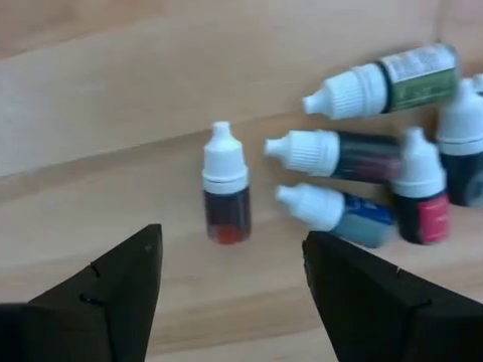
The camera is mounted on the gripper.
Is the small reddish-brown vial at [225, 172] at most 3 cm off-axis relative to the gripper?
Yes.
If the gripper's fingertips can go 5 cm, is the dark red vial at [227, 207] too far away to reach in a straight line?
No.
